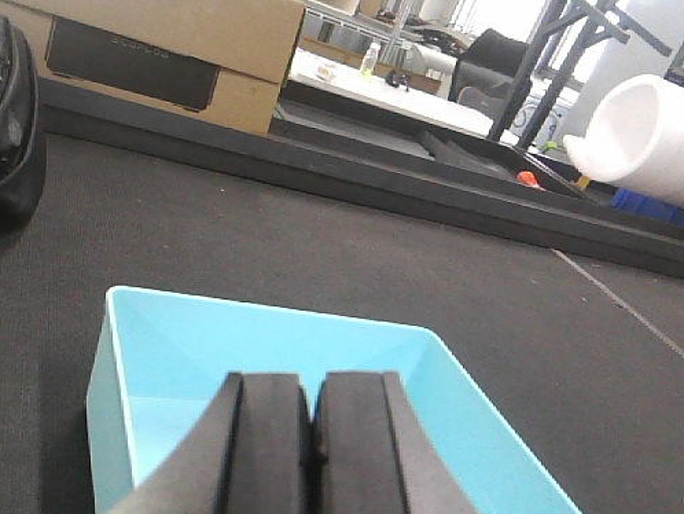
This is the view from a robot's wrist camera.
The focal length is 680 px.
Looking at this photo, what's the depth of the long brown cardboard box near (138, 19)?
=> 0.990 m.
Please report the distance between the lens and the bin near (274, 340).
=> 0.601 m.
So is the point at (102, 92) further from the camera than 0.4 m, would you say? True or false?
=> True.
depth from camera for the point at (120, 270)
=> 0.735 m.
Using depth, how far is the long brown cardboard box near (138, 19) from the point at (665, 136)?
=> 1.426 m.
